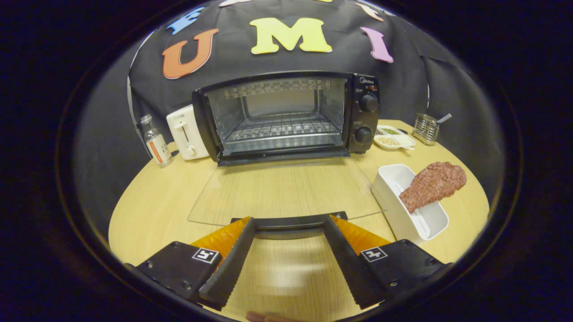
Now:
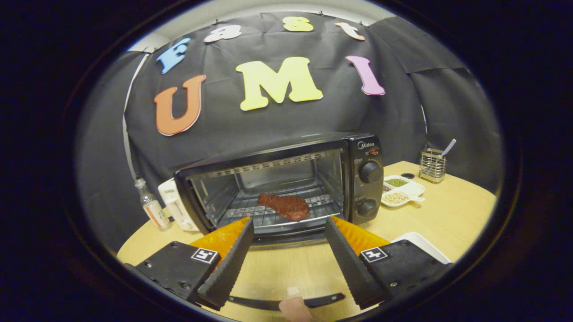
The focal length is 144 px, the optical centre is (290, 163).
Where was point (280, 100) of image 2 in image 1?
[290, 48]
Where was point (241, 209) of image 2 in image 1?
[246, 130]
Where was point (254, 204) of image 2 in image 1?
[259, 128]
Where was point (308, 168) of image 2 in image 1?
[311, 102]
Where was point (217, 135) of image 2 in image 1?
[225, 74]
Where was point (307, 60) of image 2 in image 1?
[321, 22]
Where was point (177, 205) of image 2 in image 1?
[184, 129]
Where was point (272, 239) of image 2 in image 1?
[276, 155]
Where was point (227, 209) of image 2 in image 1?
[233, 130]
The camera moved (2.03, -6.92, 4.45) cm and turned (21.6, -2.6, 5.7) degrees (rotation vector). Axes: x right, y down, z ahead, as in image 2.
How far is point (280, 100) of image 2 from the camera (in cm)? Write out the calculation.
In image 1: (290, 48)
Lens distortion: too large to triangulate
Depth by eye ≈ 53.4 cm
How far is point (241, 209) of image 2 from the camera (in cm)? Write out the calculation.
In image 1: (246, 130)
Lens distortion: too large to triangulate
Depth by eye ≈ 30.3 cm
